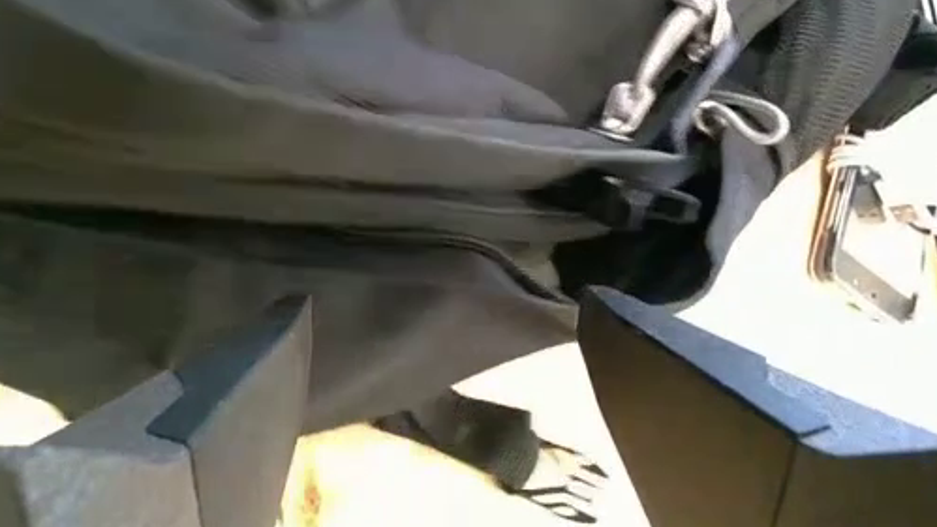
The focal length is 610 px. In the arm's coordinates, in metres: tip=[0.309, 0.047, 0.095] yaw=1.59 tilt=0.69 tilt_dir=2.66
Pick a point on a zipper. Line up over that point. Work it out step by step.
Zipper: pixel (629, 201)
Going straight down, the gripper lands at: (350, 330)
Offset right in the picture ≈ 0.066 m
Offset up in the picture ≈ 0.034 m
Picture right, in the arm's axes = (cos(yaw), sin(yaw)) = (cos(1.59), sin(1.59)) = (-0.019, 1.000)
Picture up, in the arm's axes = (-sin(yaw), cos(yaw)) = (-1.000, -0.019)
Move = offset right * picture right + offset up * picture up = 0.066 * (-0.019, 1.000) + 0.034 * (-1.000, -0.019) = (-0.035, 0.065) m
New position = tip + move = (0.309, 0.047) + (-0.035, 0.065) = (0.274, 0.112) m
Length of the move = sqrt((-0.035)^2 + 0.065^2) = 0.074 m
Already lined up (within 0.02 m)? 0.074 >= 0.02, so no
